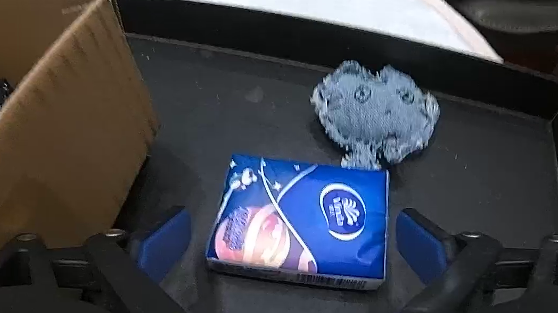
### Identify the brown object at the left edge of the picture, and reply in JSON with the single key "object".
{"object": "cardboard box"}

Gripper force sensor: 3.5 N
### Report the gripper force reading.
3.5 N

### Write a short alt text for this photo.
A robot gripper is poised around a blue tissue pack on a dark surface, with a frayed denim toy behind it.

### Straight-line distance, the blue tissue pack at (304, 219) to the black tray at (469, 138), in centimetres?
11.2

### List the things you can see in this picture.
In view are a blue tissue pack, a frayed blue-grey denim toy, part of a cardboard box, a black tray and two gripper fingers with blue pads.

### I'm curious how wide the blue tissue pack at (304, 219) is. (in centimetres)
7.0

